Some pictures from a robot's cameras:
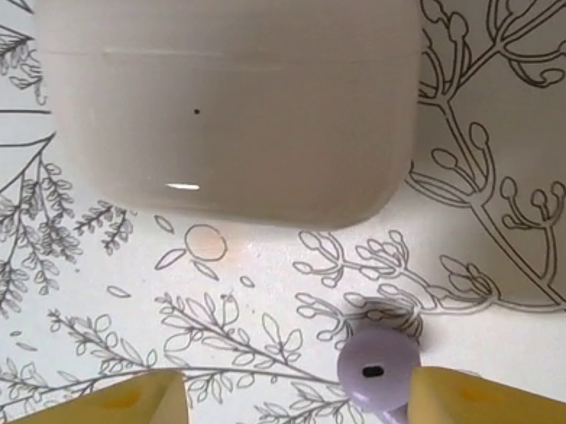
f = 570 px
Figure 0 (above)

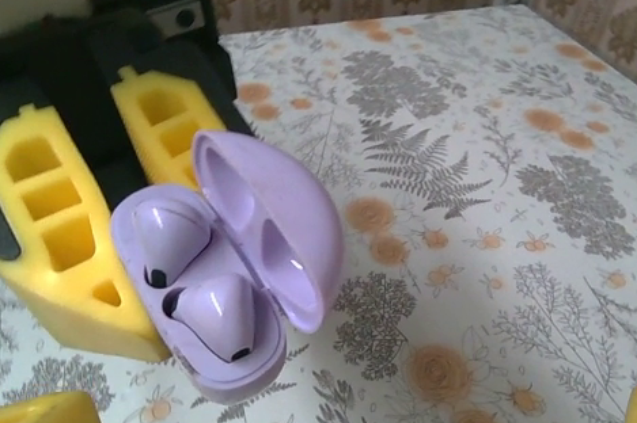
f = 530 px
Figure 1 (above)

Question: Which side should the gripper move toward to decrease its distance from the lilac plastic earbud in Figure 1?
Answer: Left.

